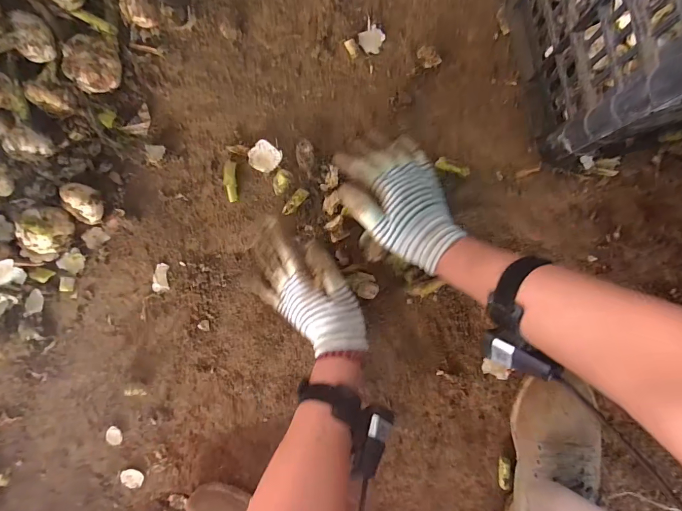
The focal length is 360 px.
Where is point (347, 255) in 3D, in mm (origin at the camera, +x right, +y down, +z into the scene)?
(8, 0, 435)

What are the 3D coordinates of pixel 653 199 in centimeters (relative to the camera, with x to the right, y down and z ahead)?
(36.4, -6.5, 41.7)

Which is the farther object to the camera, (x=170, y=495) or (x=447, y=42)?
(x=170, y=495)

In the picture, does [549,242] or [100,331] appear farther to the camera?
[100,331]

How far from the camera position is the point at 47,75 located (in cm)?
42.5

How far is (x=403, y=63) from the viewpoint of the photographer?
0.43 meters

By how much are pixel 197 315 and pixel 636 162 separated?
557mm

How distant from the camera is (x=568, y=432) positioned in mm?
402

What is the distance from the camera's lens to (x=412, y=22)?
433 mm

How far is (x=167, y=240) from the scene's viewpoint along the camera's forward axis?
0.47 meters

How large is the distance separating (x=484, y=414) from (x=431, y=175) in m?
0.31

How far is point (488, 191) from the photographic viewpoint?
43.5 centimetres

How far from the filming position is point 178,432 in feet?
1.58

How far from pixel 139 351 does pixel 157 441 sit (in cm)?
12.3

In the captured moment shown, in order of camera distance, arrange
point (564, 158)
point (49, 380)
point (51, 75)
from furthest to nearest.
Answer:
point (49, 380)
point (51, 75)
point (564, 158)

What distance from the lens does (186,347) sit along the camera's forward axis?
1.562 ft

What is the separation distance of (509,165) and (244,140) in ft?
1.06

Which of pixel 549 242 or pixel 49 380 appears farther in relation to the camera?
pixel 49 380

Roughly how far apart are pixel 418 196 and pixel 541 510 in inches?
13.24

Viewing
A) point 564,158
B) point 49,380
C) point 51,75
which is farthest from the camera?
point 49,380

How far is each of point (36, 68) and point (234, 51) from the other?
0.24 metres

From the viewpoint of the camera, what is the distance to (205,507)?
44.1 cm

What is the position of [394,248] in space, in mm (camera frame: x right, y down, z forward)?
(58, -8, 389)
